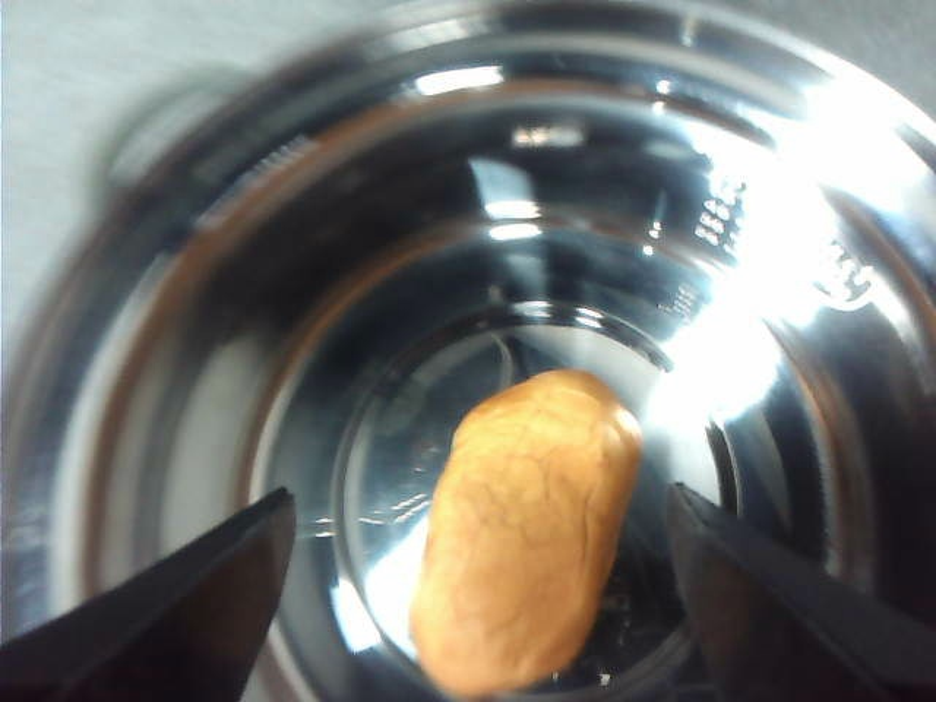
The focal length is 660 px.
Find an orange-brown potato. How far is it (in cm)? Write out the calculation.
Position in the image: (527, 534)
Edges: (429, 511), (614, 557)
Apparent size = √((614 - 429)² + (557 - 511)²) = 191 px
Actual size ≈ 4.8 cm
Distance = focal length × actual size / apparent size = 660 × 4.8 / 191 = 16.6 cm
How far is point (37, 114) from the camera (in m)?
0.360
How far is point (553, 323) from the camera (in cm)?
24.4
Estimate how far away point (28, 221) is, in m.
0.340
